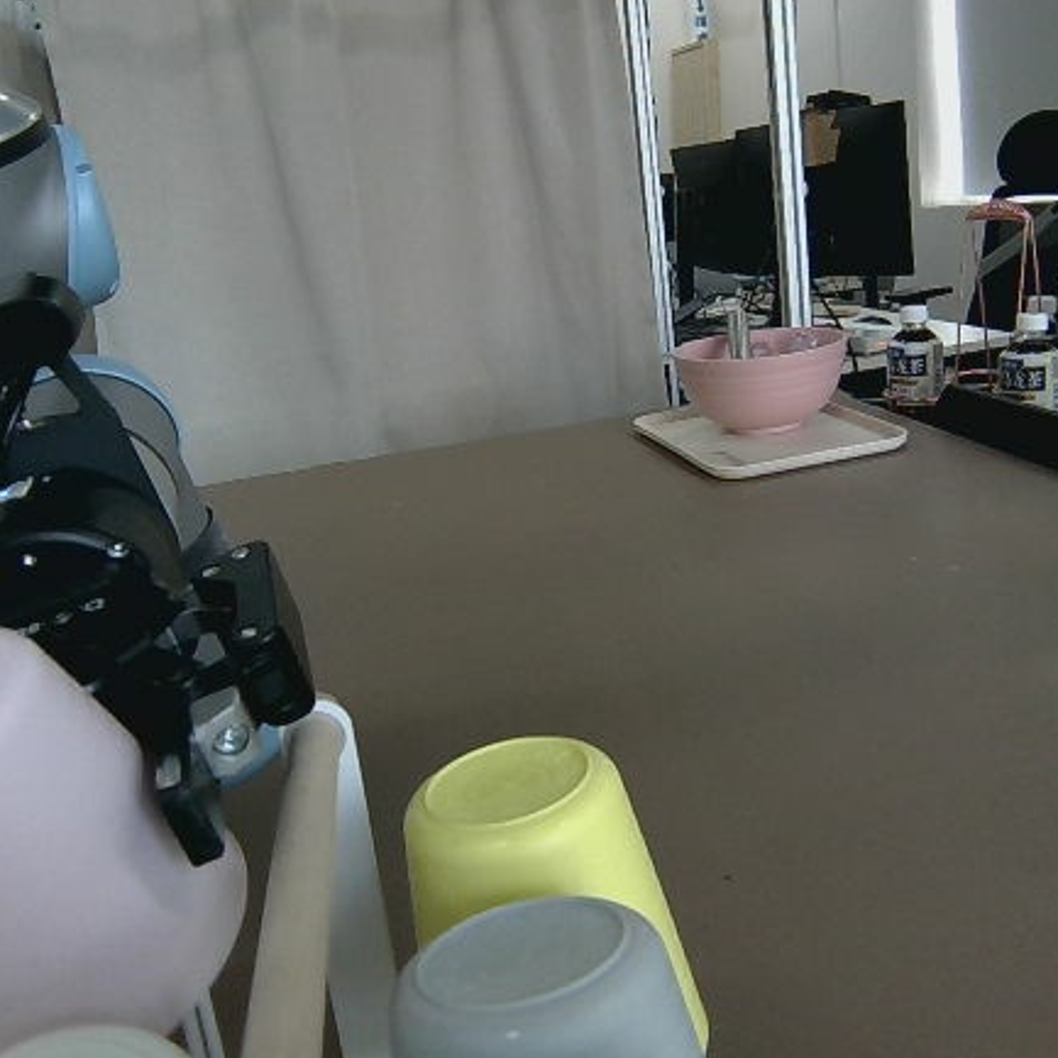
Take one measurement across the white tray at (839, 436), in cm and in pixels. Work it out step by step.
Actual size: about 26.0 cm
Edge pixels: (658, 443), (905, 439)
Apparent size = sqrt((905 - 658)^2 + (443 - 439)^2) = 247 px
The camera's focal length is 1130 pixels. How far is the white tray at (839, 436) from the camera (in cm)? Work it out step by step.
Depth = focal length * actual size / apparent size = 1130 * 26.0 / 247 = 118.9 cm
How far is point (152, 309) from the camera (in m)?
1.889
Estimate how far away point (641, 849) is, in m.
0.289
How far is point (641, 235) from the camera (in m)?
2.016
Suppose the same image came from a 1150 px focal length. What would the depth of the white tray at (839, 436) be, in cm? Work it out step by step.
Depth = focal length * actual size / apparent size = 1150 * 26.0 / 247 = 121.1 cm
